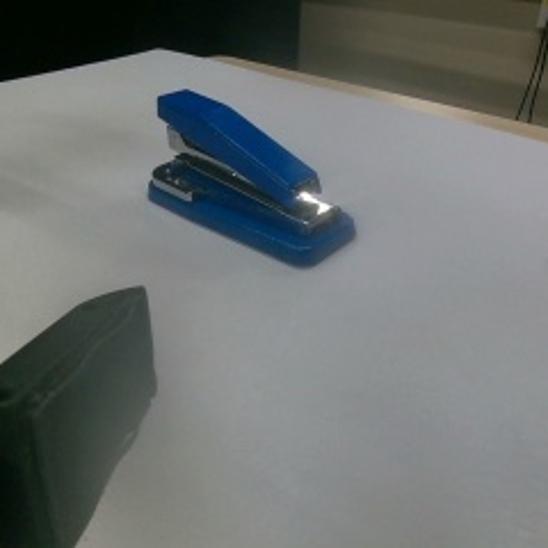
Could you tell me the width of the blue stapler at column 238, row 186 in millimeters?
57
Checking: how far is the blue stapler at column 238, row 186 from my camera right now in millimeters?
278
